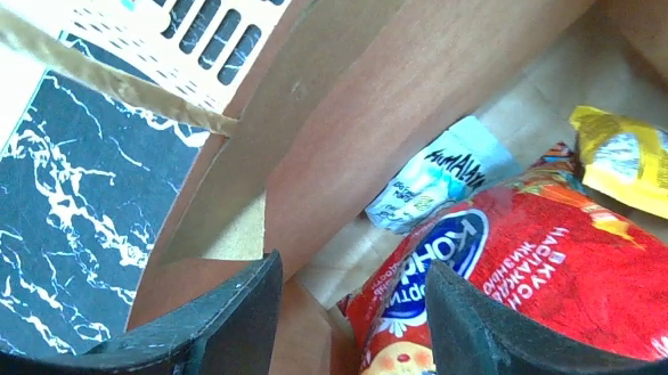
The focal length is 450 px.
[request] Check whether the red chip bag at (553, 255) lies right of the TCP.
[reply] Yes
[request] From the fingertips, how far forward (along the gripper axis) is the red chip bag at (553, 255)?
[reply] 35 mm
